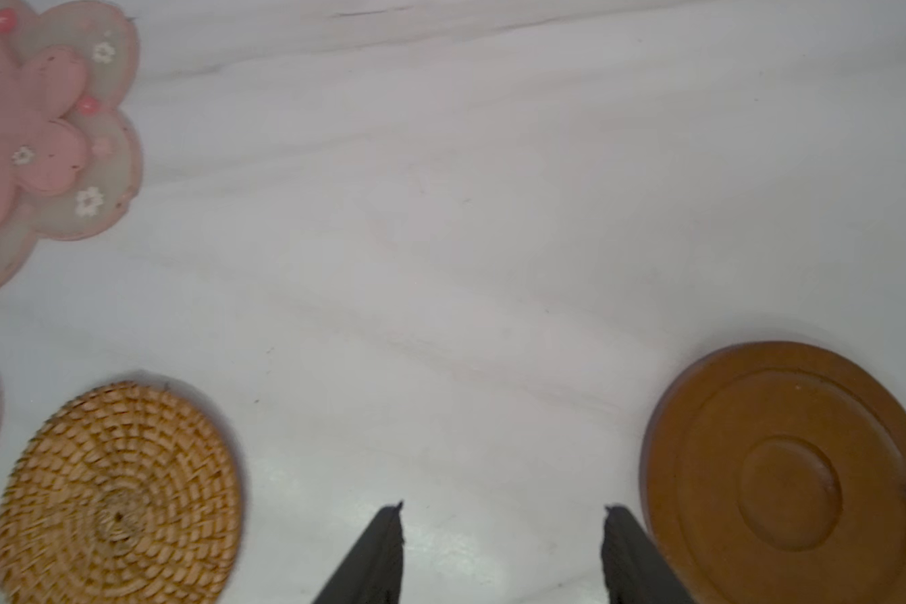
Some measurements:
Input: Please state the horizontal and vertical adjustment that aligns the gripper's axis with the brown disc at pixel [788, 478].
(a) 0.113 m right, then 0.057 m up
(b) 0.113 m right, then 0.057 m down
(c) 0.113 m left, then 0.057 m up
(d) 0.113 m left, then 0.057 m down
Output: (b)
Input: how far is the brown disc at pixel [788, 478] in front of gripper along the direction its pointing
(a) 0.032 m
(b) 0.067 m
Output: (b)
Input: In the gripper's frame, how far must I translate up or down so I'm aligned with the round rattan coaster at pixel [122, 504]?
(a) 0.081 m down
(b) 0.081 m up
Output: (a)
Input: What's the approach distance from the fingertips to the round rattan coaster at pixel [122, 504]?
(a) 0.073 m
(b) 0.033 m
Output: (a)
